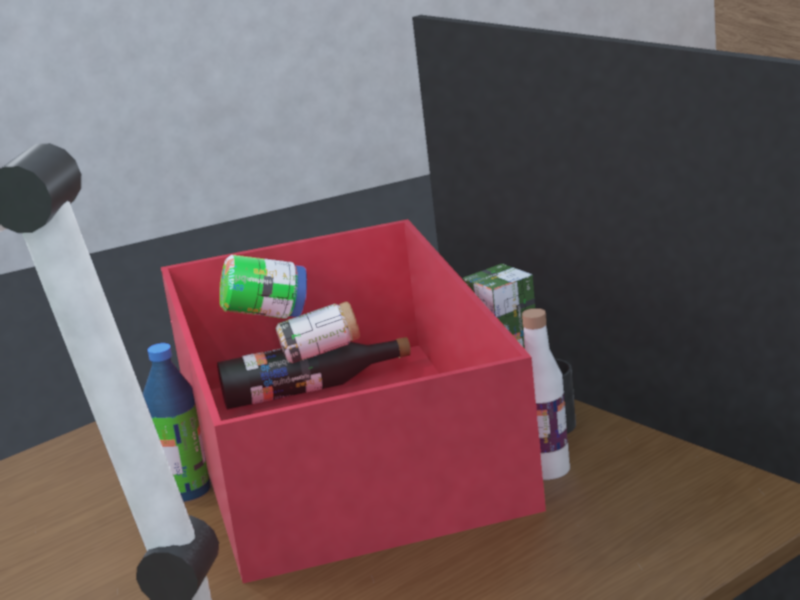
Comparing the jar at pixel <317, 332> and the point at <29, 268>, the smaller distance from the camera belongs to the jar at pixel <317, 332>.
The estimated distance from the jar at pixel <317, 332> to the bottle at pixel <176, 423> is 0.32 metres.
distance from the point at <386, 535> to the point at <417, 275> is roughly 0.59 metres
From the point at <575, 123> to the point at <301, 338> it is 0.55 metres.
